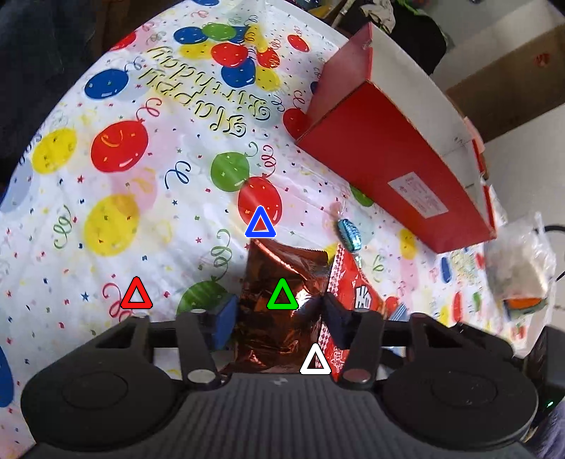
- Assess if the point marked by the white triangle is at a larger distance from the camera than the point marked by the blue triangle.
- No
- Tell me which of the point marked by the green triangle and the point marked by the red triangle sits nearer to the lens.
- The point marked by the green triangle
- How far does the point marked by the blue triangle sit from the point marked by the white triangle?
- Around 118 mm
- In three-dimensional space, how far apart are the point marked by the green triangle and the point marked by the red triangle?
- Around 99 mm
